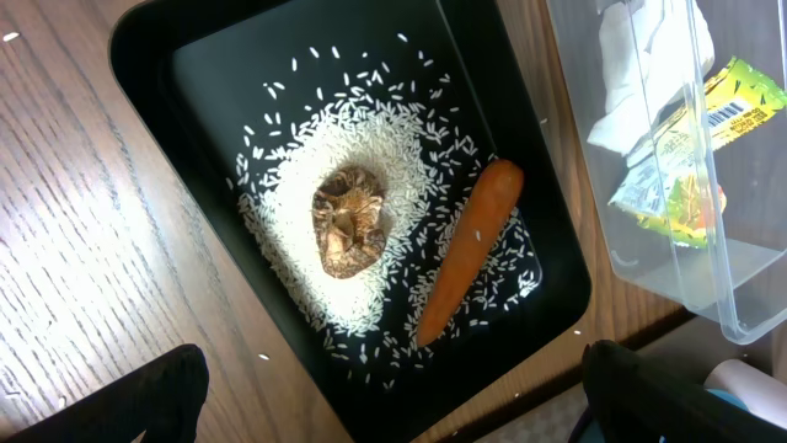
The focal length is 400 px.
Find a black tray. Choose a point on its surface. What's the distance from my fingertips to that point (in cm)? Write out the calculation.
Where the fingertips would meet: pixel (392, 364), depth ≈ 9.5 cm
Black tray: pixel (386, 416), depth ≈ 27.3 cm
Forward = object depth − fingertip depth = 27.3 − 9.5 = 17.8 cm
Right of the fingertips ≈ -0.6 cm
Down from the fingertips ≈ 9.9 cm
Total distance = √(forward² + right² + down²) = √(17.8² + (-0.6)² + 9.9²) = 20.4 cm
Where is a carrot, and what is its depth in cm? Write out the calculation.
Position in the image: (498, 186)
Opposite edges: (417, 342), (512, 162)
Span in the image = √((512 − 417)² + (342 − 162)²) = 204 px
Physical span ≈ 13.4 cm
Depth = focal length × physical span / span in the image = 400 × 13.4 / 204 = 26.3 cm
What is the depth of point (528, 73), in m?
0.274
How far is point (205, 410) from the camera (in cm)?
24.8
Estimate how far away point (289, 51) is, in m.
0.223
